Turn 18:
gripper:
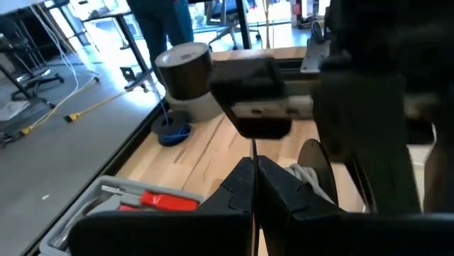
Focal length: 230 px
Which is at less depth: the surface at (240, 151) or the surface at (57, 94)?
the surface at (240, 151)
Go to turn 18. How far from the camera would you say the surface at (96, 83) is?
3.154 metres
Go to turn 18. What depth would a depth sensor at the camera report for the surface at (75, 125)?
2.356 metres
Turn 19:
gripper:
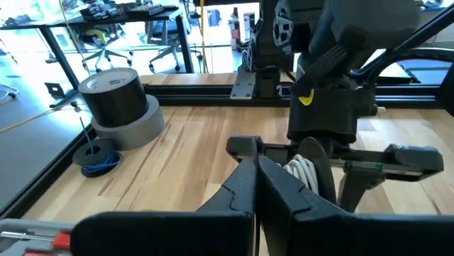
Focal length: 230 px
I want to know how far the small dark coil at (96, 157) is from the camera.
0.399 metres
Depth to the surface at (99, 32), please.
2.887 metres
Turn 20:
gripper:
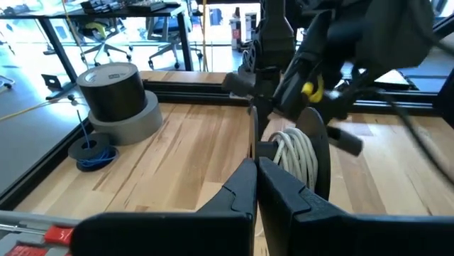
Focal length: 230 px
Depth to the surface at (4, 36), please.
3.416 metres
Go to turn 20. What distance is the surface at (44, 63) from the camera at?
3.200 metres
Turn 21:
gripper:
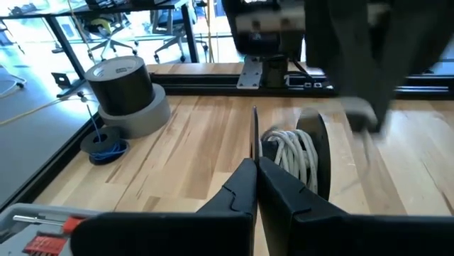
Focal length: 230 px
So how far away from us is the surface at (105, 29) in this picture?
2.941 metres
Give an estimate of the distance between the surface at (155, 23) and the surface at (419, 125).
2.878 metres
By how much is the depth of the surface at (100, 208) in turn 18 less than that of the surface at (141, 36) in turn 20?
2.890 metres
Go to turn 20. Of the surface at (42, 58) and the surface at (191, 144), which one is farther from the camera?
the surface at (42, 58)
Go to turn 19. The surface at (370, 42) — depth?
0.168 metres
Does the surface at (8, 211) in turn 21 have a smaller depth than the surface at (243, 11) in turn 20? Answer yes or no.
yes
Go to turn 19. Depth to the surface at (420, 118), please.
0.453 metres
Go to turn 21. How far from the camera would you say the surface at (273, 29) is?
0.164 metres
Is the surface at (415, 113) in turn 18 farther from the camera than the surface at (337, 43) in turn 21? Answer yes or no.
no
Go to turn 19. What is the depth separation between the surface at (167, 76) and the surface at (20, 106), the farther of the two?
1.830 metres
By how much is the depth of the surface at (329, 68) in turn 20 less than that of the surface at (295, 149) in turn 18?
0.117 metres
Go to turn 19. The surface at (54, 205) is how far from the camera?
0.360 metres
